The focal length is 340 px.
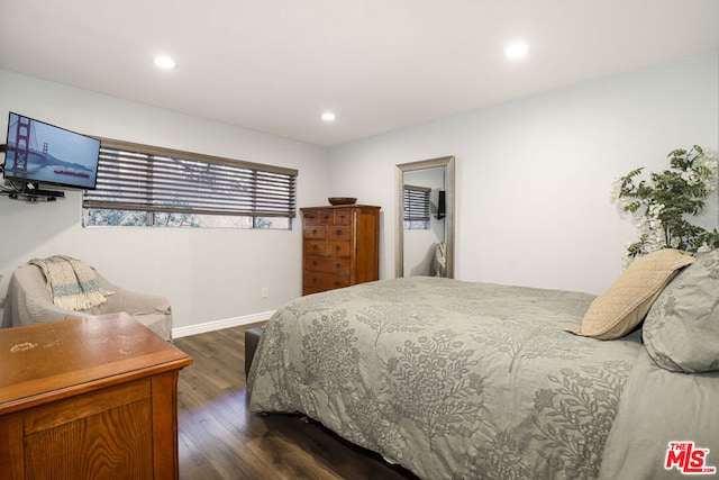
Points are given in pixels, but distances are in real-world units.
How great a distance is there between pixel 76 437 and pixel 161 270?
2993 mm

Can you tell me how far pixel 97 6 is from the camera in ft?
6.27

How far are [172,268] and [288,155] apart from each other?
2033mm

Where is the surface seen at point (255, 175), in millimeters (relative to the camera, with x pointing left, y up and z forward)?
(1321, 814, 4367)

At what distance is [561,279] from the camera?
3.01 m

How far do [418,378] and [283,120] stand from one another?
3.31 m

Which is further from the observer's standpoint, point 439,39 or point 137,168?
point 137,168

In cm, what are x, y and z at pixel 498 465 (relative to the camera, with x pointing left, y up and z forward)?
(-48, -78, 119)

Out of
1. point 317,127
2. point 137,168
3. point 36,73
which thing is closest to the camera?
point 36,73

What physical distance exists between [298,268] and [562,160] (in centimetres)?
337

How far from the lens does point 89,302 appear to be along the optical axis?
8.42 ft

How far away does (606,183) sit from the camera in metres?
2.78

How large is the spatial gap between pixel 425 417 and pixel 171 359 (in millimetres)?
970

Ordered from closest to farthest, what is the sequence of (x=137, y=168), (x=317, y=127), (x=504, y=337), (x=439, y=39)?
(x=504, y=337), (x=439, y=39), (x=137, y=168), (x=317, y=127)

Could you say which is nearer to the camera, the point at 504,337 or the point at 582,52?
the point at 504,337

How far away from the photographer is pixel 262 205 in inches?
175

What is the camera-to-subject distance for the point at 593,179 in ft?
9.32

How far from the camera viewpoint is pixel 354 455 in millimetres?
1774

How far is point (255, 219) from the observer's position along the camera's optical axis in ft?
14.5

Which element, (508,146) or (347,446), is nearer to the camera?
(347,446)

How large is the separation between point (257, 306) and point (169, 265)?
1190 millimetres

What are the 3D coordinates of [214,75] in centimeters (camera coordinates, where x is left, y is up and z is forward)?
(117, 132, 276)

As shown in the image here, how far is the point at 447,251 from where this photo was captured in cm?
370
